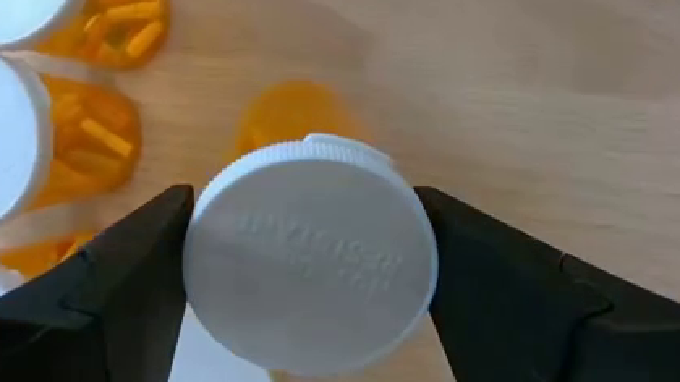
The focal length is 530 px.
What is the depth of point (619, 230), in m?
0.147
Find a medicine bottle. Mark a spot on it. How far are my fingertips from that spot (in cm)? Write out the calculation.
Where the fingertips would meet: at (312, 212), depth: about 11.0 cm
Medicine bottle: at (308, 250), depth: about 8.9 cm
Forward = object depth - fingertip depth = 8.9 - 11.0 = -2.1 cm
Right of the fingertips: about -0.3 cm
Down from the fingertips: about 0.3 cm
Straight-line distance = sqrt(forward^2 + right^2 + down^2) = sqrt((-2.1)^2 + (-0.3)^2 + 0.3^2) = 2.1 cm
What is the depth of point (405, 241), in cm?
8.9
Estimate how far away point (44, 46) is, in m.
0.127
